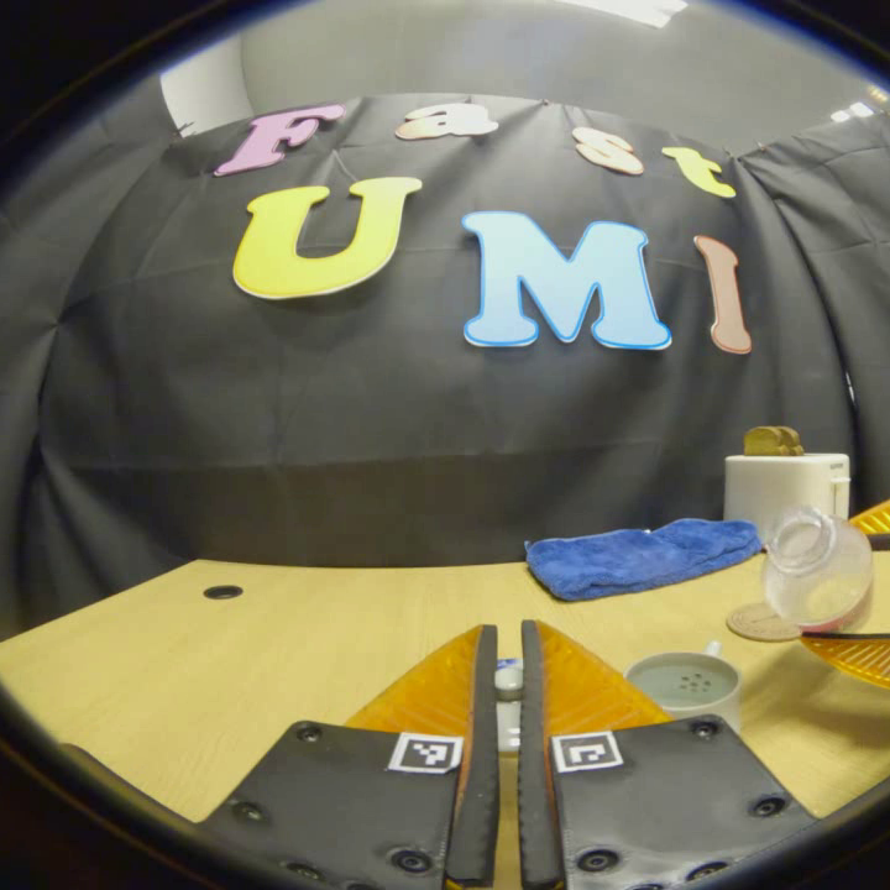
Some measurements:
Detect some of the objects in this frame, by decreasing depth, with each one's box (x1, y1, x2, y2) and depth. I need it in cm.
1. colorful letter: [693, 236, 752, 355]; 70.3 cm
2. colorful letter: [461, 211, 672, 350]; 61.0 cm
3. white mug: [723, 454, 850, 541]; 57.8 cm
4. blue towel: [527, 519, 761, 601]; 52.6 cm
5. colorful letter: [234, 177, 422, 299]; 52.0 cm
6. round brown coaster: [727, 603, 801, 642]; 30.2 cm
7. white mug: [625, 640, 740, 734]; 17.1 cm

